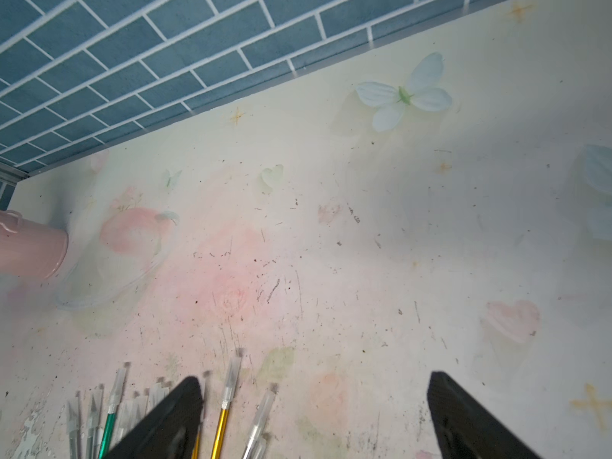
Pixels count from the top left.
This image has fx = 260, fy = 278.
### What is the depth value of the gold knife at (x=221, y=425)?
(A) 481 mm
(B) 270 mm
(B)

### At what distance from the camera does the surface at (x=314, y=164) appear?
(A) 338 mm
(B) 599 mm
(A)

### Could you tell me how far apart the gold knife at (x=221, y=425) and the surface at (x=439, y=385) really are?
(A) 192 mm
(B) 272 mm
(B)

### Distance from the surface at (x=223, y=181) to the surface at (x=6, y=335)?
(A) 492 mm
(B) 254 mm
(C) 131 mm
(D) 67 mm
(A)

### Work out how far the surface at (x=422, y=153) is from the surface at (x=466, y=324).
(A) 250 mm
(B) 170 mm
(B)

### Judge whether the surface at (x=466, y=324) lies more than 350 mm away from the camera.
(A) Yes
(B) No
(B)

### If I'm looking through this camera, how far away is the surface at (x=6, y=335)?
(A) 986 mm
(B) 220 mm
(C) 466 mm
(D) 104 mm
(C)

